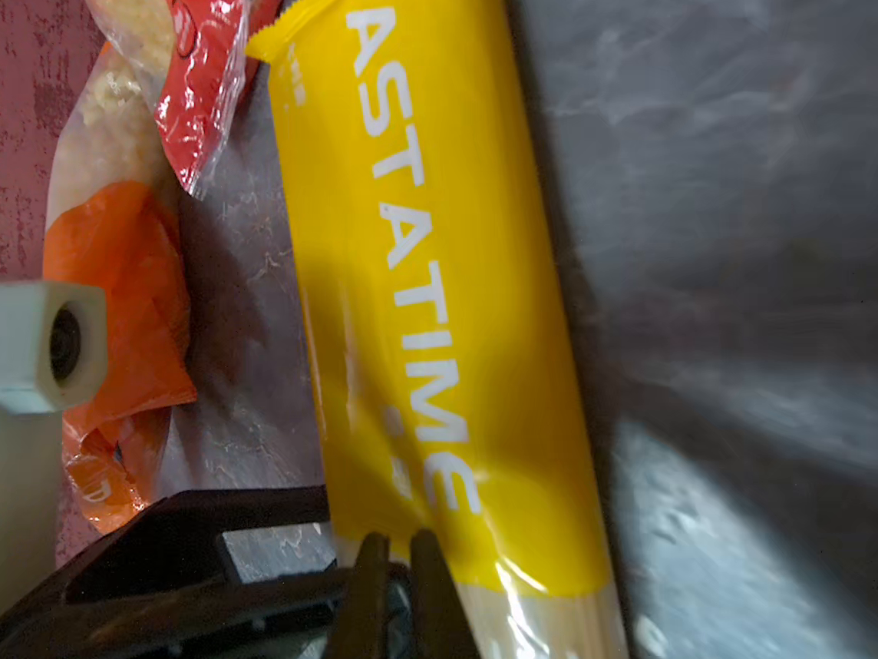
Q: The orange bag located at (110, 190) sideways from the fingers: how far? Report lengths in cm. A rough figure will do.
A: left: 15 centimetres
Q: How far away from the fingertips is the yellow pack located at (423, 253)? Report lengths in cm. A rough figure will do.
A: 6 centimetres
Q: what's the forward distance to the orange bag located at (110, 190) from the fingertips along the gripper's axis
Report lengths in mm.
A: 218 millimetres
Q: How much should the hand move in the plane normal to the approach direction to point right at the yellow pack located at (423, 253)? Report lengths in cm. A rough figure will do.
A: right: 1 centimetre, up: 4 centimetres
